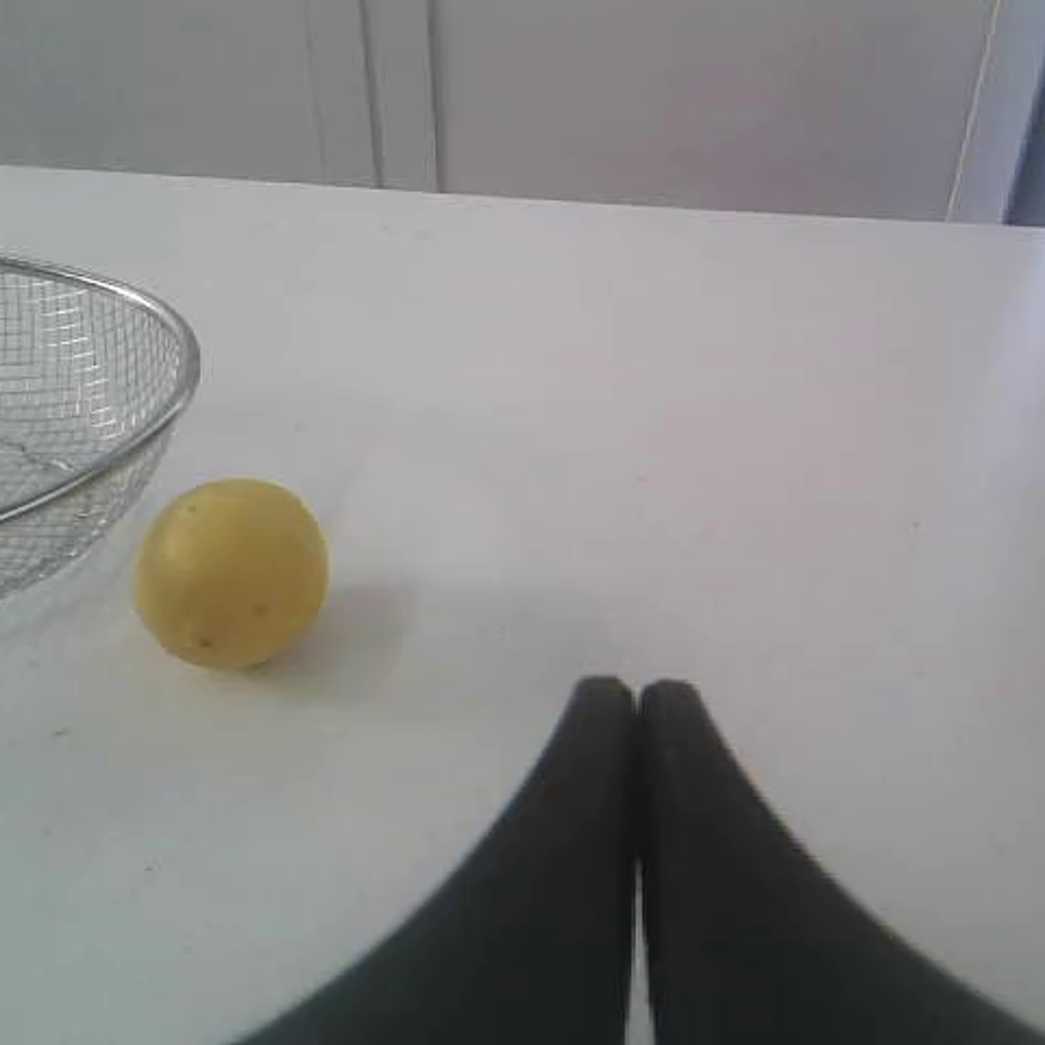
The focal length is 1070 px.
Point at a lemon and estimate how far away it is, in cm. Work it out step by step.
Location: (231, 571)
Edges: (136, 575), (327, 575)
Size in the image = 327 - 136 = 191 px
Actual size: about 5.8 cm
Distance = focal length * actual size / size in the image = 1070 * 5.8 / 191 = 32.5 cm
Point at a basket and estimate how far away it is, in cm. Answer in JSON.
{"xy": [155, 425], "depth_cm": 38.0}
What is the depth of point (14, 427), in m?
0.47
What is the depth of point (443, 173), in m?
1.20
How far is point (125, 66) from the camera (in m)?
1.13
